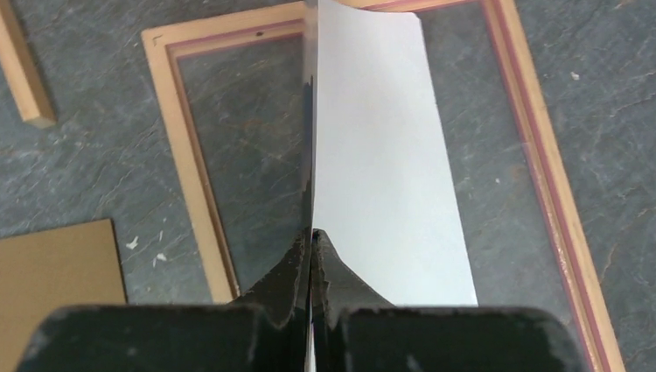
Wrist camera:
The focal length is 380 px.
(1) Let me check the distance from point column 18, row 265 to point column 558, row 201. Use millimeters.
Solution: approx 461 mm
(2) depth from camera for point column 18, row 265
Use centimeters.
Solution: That's 27.8 cm.
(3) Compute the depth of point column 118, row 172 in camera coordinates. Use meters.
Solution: Its depth is about 0.301 m.
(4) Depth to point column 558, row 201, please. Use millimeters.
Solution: That's 357 mm.
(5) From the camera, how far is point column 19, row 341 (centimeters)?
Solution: 27.3 cm from the camera.
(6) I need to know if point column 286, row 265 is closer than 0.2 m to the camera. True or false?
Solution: True.
